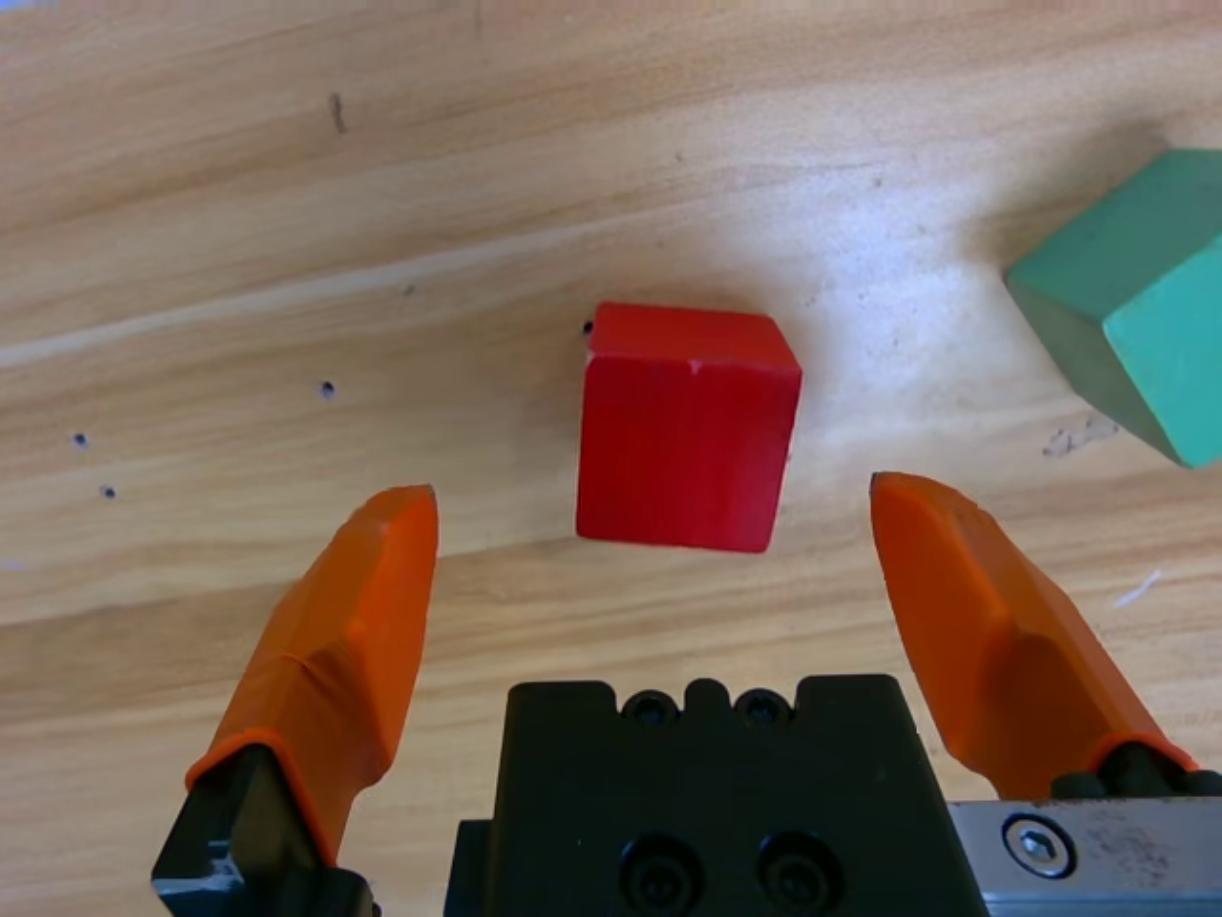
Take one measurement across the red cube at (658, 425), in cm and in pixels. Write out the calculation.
Actual span ≈ 3.9 cm
Opposite edges: (583, 419), (788, 436)
Span in pixels = √((788 − 583)² + (436 − 419)²) = 206 px
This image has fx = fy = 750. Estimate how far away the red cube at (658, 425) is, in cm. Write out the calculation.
Distance from the camera = focal length × actual span / span in pixels = 750 × 3.9 / 206 = 14.2 cm
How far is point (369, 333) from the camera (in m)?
0.178
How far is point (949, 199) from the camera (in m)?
0.160
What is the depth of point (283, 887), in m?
0.077
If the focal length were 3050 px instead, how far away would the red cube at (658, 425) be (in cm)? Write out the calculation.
Distance from the camera = focal length × actual span / span in pixels = 3050 × 3.9 / 206 = 57.7 cm
